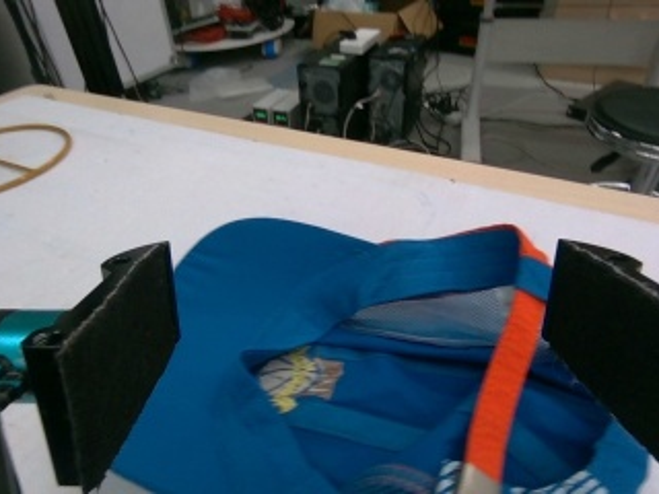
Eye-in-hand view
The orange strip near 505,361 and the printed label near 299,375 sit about 10.1 cm from each other.
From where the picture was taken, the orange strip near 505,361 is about 18.8 cm away.
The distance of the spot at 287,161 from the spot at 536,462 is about 30.4 cm.
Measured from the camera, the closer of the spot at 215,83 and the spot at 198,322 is the spot at 198,322.
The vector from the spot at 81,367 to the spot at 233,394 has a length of 15.3 cm.
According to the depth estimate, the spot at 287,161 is 41.0 cm from the camera.
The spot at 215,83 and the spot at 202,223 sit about 240.0 cm from each other.
